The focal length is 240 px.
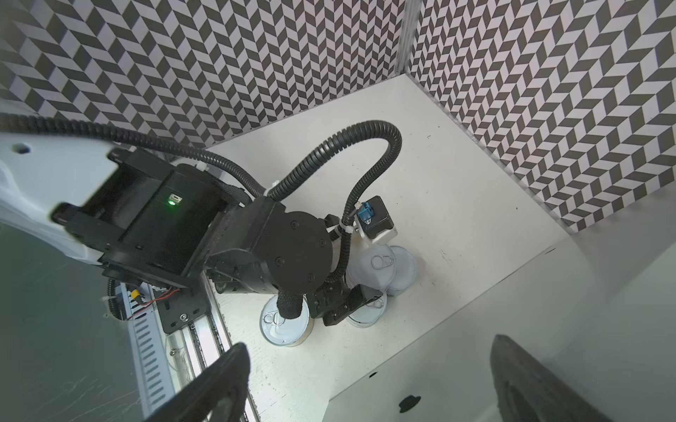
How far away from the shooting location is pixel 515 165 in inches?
23.83

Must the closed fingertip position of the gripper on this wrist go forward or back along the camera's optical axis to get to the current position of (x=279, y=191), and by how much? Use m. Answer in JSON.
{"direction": "forward", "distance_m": 0.066}

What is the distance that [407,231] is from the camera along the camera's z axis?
0.504 m

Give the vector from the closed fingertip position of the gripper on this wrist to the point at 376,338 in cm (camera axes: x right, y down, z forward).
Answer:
(2.5, 13.9, 31.4)

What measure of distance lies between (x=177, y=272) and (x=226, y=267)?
0.047 metres

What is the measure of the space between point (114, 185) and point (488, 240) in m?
0.558

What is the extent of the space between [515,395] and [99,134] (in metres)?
0.264

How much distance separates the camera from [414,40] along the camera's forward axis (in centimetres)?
71.9

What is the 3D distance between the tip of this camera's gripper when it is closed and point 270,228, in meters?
0.098

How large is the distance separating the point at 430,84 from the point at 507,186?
0.387 meters

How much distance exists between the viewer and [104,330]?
387 mm

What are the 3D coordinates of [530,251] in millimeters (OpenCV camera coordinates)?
(350, 56, 496)

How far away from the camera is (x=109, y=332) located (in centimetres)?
38.6

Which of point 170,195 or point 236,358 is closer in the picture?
point 236,358

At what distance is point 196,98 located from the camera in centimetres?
52.9

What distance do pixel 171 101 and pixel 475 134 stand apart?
0.752 meters

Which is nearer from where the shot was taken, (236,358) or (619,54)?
(236,358)

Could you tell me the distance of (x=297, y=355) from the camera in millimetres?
390

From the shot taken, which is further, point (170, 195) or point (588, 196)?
point (588, 196)

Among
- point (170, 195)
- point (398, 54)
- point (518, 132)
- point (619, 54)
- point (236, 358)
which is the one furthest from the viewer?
point (398, 54)

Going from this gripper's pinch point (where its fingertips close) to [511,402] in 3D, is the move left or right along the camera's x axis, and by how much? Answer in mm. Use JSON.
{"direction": "right", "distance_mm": 48}

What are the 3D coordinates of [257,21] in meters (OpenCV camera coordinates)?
(-0.221, -0.397, 0.497)

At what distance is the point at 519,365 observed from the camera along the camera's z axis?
2.81 inches

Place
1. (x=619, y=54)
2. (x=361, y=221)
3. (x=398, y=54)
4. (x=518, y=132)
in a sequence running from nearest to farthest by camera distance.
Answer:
(x=361, y=221)
(x=619, y=54)
(x=518, y=132)
(x=398, y=54)

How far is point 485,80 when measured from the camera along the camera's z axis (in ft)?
1.920

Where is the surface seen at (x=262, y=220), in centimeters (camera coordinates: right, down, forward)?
(-6.5, -0.1, 15.4)

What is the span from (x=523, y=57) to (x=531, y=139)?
16.3 cm
